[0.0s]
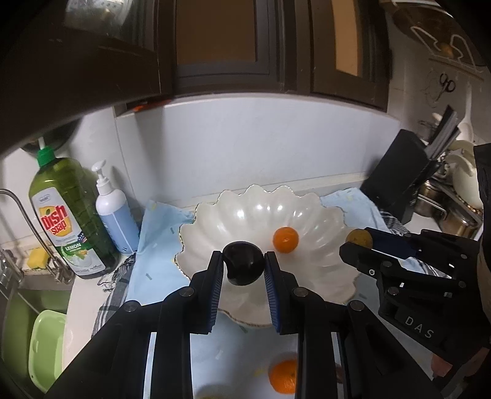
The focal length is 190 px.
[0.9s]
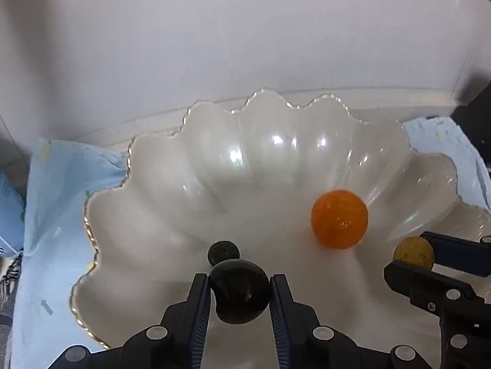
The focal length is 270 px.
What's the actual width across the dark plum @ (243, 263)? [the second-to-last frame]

Maybe 0.024m.

